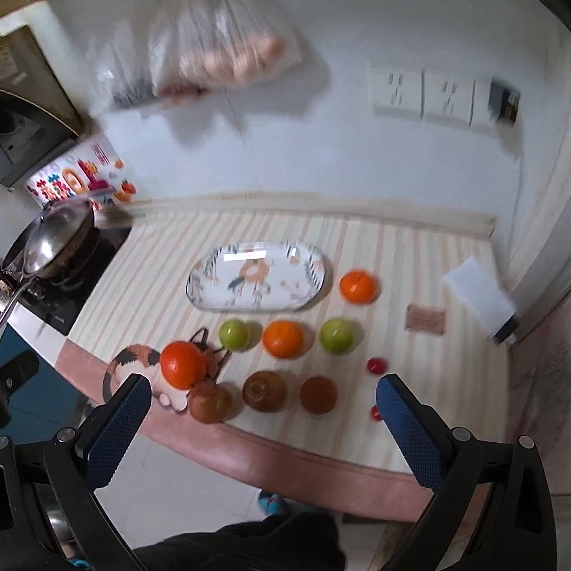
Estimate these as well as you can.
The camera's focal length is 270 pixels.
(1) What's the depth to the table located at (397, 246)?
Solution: 49.7 centimeters
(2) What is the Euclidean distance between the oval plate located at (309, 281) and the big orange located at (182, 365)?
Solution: 26.7 centimeters
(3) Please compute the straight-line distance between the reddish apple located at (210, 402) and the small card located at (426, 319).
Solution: 37.7 centimeters
